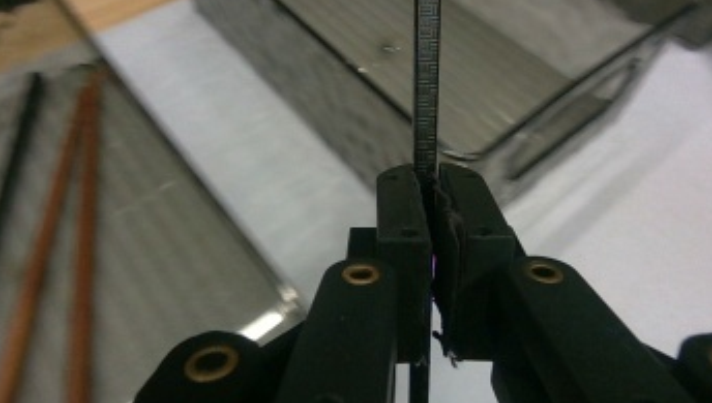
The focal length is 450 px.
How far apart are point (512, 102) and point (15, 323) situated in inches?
10.44

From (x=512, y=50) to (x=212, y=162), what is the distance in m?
0.199

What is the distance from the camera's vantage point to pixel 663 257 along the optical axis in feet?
0.676

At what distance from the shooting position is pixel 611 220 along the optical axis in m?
0.218

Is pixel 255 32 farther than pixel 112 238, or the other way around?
pixel 255 32

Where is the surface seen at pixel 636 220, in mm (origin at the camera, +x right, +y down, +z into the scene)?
(141, 9, 217)

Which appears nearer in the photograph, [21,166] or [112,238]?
[112,238]

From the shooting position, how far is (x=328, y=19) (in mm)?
305

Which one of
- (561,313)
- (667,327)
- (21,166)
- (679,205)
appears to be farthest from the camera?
(21,166)

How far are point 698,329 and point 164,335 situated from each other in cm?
23.0

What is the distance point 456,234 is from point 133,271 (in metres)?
0.179

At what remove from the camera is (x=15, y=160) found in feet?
0.799

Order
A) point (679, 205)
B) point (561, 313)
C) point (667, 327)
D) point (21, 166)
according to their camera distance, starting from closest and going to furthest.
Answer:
point (561, 313)
point (667, 327)
point (679, 205)
point (21, 166)

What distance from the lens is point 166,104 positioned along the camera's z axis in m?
0.270

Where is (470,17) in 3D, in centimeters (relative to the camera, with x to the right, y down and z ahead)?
(8.0, -12.8, 30.3)

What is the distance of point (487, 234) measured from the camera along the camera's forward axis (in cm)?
7.7

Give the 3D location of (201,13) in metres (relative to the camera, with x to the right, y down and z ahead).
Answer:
(-0.104, -0.128, 0.308)

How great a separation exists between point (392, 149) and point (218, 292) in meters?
0.100

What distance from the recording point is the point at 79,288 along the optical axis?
200 mm

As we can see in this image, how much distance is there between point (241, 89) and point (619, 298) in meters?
0.232

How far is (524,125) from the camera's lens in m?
0.153

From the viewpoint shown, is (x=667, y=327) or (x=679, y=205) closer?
(x=667, y=327)

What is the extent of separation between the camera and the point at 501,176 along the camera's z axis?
180 mm
